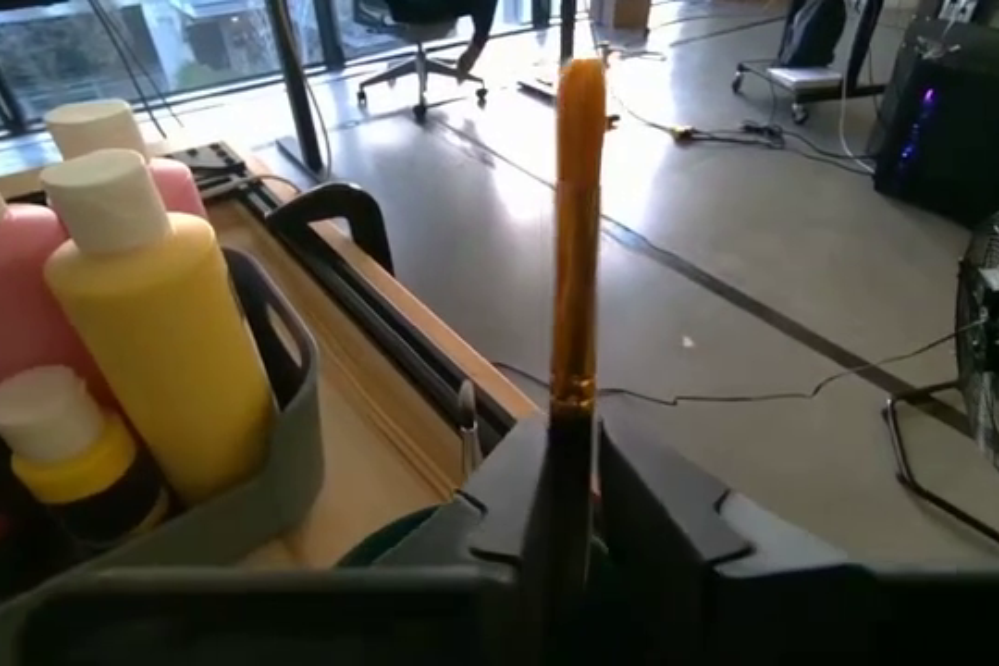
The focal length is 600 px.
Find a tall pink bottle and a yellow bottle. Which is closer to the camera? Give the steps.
Tall pink bottle: at (91, 126), depth ≈ 20.7 cm
Yellow bottle: at (135, 276), depth ≈ 18.0 cm
Depths: 18.0 < 20.7
Closer: yellow bottle
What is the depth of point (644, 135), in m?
2.808
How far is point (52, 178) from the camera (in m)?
0.170
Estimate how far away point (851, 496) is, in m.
1.280
